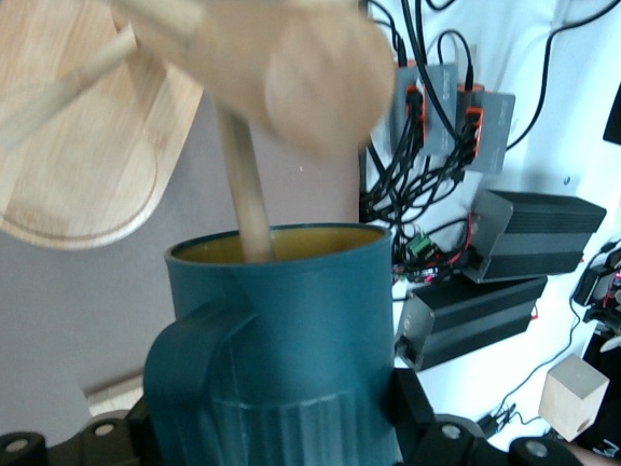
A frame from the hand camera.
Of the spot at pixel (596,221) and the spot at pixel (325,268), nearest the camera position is the spot at pixel (325,268).
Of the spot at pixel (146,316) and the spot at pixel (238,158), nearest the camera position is the spot at pixel (238,158).
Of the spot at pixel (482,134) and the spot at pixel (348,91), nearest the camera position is the spot at pixel (348,91).
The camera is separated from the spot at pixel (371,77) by 7 cm.
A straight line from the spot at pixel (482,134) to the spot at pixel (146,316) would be 40 cm long.
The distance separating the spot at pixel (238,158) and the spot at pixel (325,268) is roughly 4 cm.
